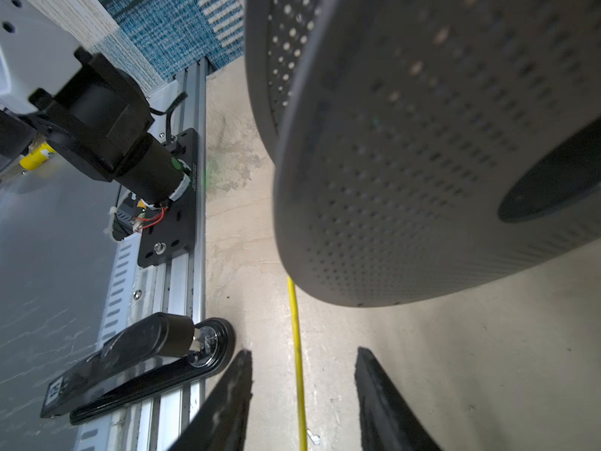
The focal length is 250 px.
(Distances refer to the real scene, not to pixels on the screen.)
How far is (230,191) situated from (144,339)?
0.170 metres

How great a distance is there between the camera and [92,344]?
0.880ft

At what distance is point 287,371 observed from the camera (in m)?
0.186

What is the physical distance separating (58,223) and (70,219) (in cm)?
2.8

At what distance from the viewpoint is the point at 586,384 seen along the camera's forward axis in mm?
128

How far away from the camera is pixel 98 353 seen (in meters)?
0.189

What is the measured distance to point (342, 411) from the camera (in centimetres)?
16.3

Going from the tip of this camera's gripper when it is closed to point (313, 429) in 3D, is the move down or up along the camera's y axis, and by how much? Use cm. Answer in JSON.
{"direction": "down", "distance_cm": 7.3}

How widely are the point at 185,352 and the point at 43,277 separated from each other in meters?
0.329

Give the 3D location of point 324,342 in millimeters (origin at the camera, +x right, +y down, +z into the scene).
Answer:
(17, 79, 185)

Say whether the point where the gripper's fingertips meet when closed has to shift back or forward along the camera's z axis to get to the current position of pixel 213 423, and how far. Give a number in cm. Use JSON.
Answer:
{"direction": "back", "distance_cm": 3.2}

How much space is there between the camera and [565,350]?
136 mm

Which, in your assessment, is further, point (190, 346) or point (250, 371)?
point (190, 346)

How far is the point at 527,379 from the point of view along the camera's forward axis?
137mm

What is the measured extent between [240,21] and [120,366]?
0.545 meters

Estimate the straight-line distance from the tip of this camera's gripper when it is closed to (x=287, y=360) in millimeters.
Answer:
104

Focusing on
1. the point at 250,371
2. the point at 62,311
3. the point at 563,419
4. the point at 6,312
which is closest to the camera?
the point at 250,371

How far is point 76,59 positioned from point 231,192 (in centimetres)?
16.4

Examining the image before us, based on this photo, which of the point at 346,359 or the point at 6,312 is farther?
the point at 6,312

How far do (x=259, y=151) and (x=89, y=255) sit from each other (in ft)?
0.860

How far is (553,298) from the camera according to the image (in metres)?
0.148

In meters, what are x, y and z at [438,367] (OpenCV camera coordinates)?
(0.084, 0.081, 0.154)

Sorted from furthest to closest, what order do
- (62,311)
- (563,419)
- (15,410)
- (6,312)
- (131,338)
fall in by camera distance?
1. (6,312)
2. (62,311)
3. (15,410)
4. (131,338)
5. (563,419)

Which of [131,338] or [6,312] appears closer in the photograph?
[131,338]

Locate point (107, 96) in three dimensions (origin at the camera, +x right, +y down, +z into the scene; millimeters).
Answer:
(-170, -107, 226)

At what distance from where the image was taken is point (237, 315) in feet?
0.728

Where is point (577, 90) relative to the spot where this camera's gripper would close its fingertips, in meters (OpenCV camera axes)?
(0.049, -0.072, -0.051)
